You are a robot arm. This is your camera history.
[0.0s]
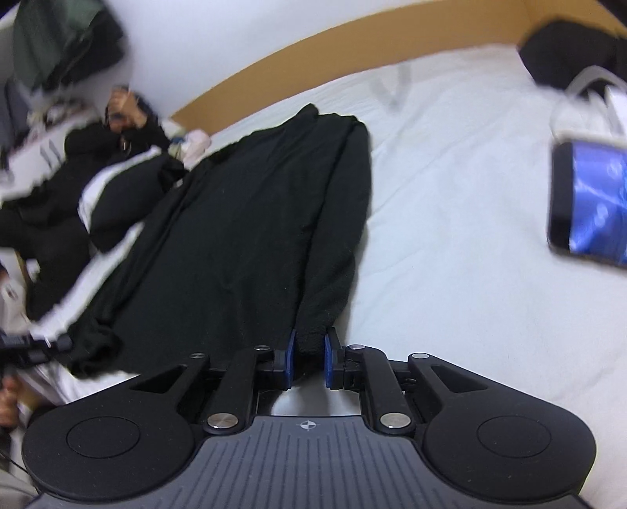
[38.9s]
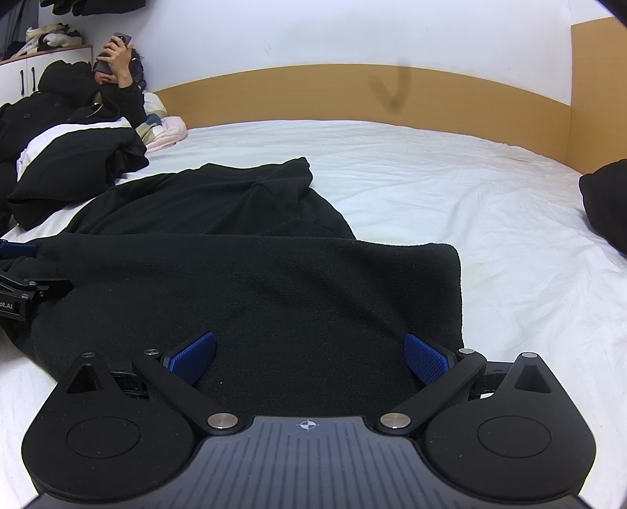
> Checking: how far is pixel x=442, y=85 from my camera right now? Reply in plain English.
Looking through the camera, pixel x=442, y=85 is about 24.3in away.
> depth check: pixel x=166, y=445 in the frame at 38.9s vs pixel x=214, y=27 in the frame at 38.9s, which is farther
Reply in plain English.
For pixel x=166, y=445 in the frame at 38.9s versus pixel x=214, y=27 in the frame at 38.9s, the deeper object is pixel x=214, y=27 in the frame at 38.9s.
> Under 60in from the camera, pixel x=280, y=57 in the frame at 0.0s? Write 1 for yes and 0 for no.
1
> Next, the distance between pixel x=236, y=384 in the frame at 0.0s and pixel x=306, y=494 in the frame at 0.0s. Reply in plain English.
Going straight from pixel x=236, y=384 in the frame at 0.0s to pixel x=306, y=494 in the frame at 0.0s covers 1.7in.
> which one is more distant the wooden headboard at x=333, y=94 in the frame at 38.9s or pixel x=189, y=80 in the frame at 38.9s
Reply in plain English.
Of the pair the wooden headboard at x=333, y=94 in the frame at 38.9s and pixel x=189, y=80 in the frame at 38.9s, the one farther out is pixel x=189, y=80 in the frame at 38.9s.
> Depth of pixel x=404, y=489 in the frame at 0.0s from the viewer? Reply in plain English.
Looking through the camera, pixel x=404, y=489 in the frame at 0.0s is about 1.5in away.
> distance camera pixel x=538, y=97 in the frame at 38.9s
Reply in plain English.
Pixel x=538, y=97 in the frame at 38.9s lies at roughly 20.5in from the camera.
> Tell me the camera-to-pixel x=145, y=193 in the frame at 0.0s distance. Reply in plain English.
Seen from the camera, pixel x=145, y=193 in the frame at 0.0s lies at a depth of 19.1in.
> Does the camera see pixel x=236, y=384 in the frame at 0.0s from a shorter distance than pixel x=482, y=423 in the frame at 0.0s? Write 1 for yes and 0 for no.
0
